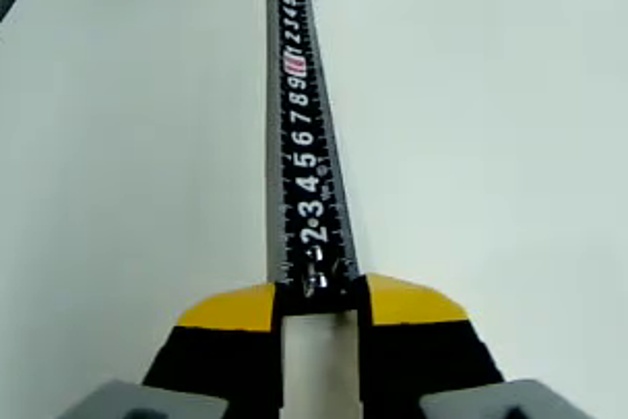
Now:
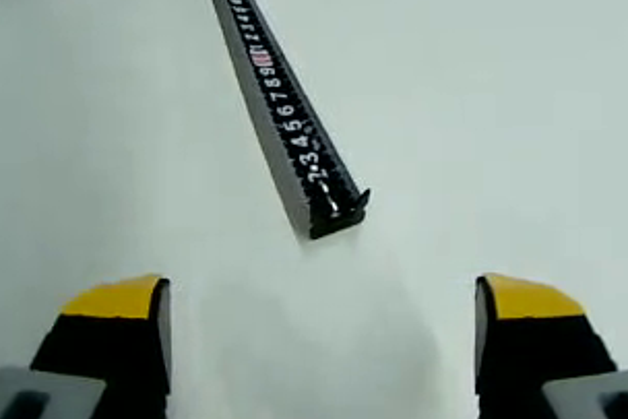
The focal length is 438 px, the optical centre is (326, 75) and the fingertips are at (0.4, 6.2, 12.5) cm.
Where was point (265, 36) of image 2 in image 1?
[307, 35]
